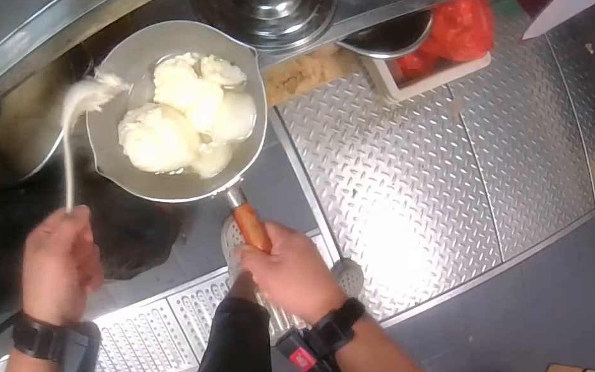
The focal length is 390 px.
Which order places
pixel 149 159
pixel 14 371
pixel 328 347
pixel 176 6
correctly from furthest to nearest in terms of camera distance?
pixel 176 6 → pixel 149 159 → pixel 328 347 → pixel 14 371

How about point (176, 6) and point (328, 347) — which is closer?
point (328, 347)

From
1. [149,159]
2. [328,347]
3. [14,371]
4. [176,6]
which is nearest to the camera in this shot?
[14,371]

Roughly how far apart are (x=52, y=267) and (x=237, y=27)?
1.744 ft

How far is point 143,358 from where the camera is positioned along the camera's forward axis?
125.1cm

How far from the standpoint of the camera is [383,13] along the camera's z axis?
66.9 centimetres

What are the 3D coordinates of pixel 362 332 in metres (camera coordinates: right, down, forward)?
(0.070, 0.141, 0.369)

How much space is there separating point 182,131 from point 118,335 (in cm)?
111.1

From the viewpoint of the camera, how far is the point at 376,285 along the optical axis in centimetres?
127.7

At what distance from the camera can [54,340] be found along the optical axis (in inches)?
11.37

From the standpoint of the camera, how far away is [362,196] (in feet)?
4.090

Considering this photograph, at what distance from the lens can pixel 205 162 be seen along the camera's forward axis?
470 millimetres

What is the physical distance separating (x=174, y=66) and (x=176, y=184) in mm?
148

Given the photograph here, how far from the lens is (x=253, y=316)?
32.19 inches

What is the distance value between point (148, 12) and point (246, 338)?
655 mm

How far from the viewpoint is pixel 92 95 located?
0.328 m

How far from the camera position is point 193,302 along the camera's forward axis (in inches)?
49.23

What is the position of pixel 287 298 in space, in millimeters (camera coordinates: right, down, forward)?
(-8, 114, 390)

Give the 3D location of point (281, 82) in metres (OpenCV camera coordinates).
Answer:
(-0.034, -0.276, 1.023)

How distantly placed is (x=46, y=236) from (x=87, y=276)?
6.3 cm

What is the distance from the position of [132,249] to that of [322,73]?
2.215 feet

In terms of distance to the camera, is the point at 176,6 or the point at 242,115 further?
the point at 176,6
